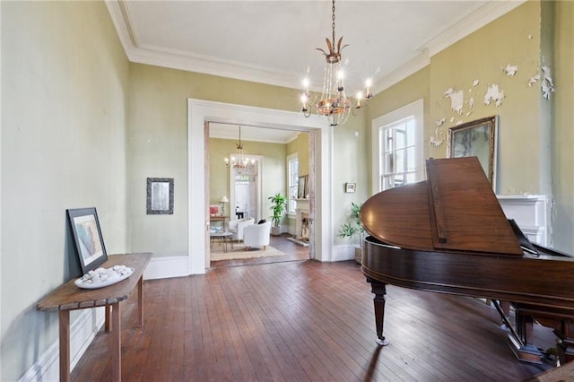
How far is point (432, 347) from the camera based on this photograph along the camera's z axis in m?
2.29

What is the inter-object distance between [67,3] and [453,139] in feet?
14.7

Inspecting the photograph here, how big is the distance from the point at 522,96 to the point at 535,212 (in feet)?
4.33

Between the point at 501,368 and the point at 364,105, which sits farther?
the point at 364,105

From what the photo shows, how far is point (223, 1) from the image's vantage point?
3.18 meters

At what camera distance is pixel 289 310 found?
10.1 ft

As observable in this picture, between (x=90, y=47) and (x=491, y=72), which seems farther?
(x=491, y=72)

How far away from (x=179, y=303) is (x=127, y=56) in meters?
3.84

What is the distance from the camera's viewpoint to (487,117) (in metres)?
3.34

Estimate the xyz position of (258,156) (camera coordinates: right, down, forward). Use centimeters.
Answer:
(-106, -130, 991)

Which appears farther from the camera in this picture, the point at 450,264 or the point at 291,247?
the point at 291,247

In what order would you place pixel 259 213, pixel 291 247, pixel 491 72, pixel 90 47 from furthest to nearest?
pixel 259 213
pixel 291 247
pixel 491 72
pixel 90 47

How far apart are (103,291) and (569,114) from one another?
14.7 ft

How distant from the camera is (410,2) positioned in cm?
320

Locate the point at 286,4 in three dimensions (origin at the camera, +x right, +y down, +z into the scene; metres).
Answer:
(-0.01, -2.27, 3.21)

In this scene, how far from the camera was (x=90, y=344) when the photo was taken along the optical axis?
2354 mm

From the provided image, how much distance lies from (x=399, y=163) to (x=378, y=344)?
3.60 meters

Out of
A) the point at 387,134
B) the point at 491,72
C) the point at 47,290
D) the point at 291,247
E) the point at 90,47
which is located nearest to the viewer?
the point at 47,290

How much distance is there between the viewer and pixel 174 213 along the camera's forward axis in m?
4.44

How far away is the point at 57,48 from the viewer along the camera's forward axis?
1.86 meters

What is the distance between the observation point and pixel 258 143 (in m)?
9.98

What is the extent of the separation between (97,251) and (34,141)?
1.27 m

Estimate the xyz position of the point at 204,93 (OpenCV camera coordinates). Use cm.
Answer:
(-146, -173, 469)
